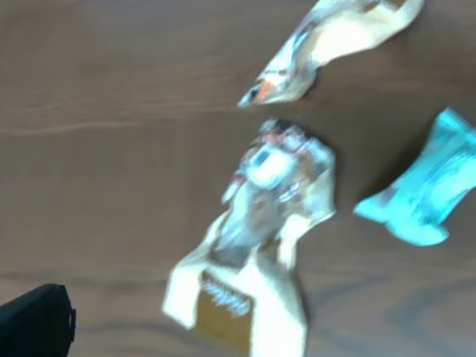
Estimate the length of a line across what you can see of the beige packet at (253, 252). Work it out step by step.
Actual size ≈ 21.7 cm
Edges: (229, 345), (287, 123)
Apparent size = √((287 - 229)² + (345 - 123)²) = 229 px
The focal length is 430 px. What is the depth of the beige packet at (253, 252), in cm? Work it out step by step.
Depth = focal length × actual size / apparent size = 430 × 21.7 / 229 = 40.7 cm
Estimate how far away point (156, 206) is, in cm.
48.4
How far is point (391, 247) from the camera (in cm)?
39.3
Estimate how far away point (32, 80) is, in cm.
62.3
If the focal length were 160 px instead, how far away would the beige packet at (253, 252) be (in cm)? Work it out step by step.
Depth = focal length × actual size / apparent size = 160 × 21.7 / 229 = 15.2 cm
